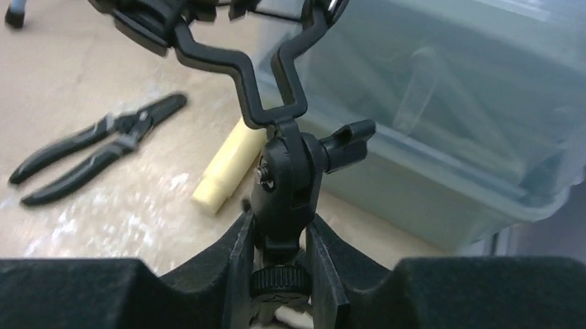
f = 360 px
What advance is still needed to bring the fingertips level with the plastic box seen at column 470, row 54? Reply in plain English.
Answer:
It's 6.9 cm.
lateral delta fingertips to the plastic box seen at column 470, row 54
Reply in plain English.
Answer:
I'd say 9.3 cm to the right.
